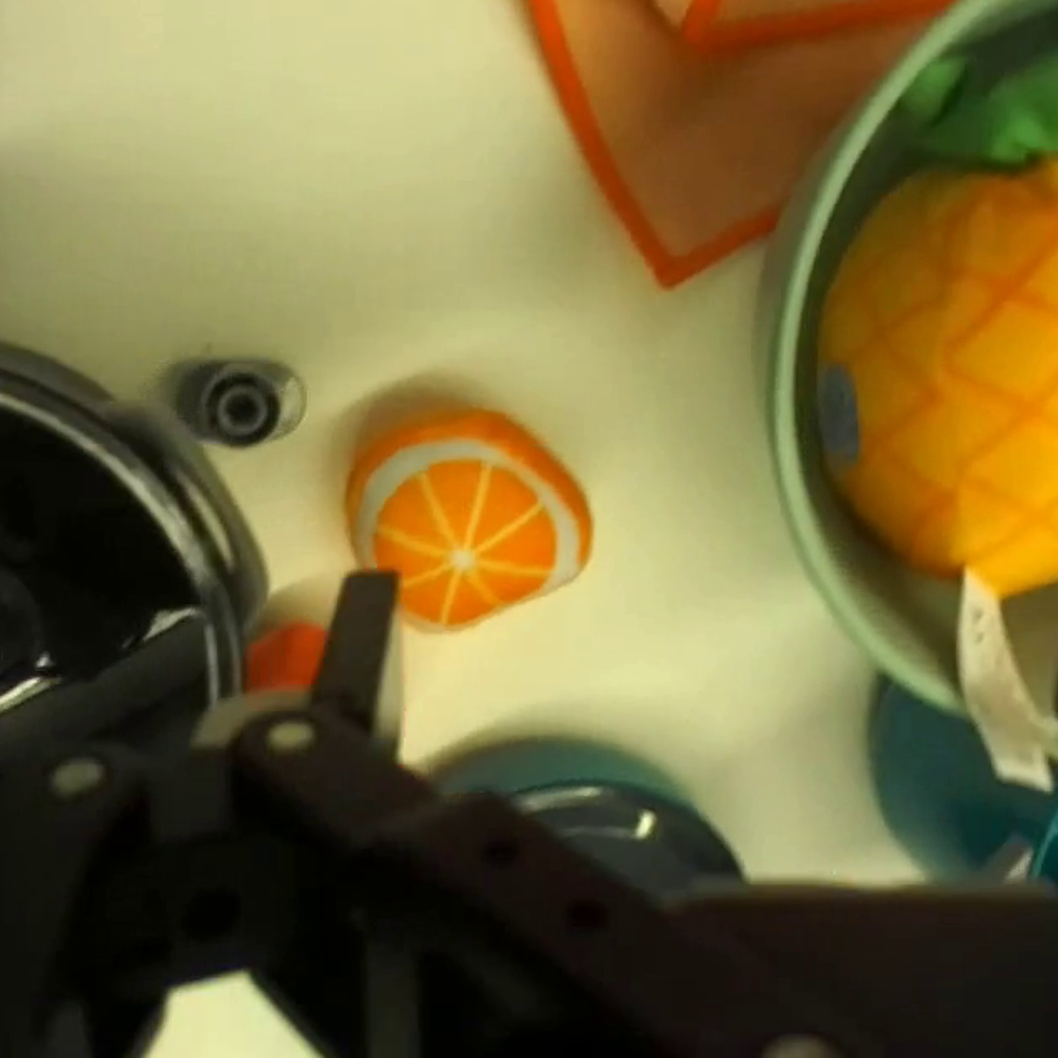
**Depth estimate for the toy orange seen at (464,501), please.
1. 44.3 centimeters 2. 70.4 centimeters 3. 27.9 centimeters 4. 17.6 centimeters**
3

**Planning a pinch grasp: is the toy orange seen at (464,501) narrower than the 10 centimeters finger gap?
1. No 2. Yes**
2

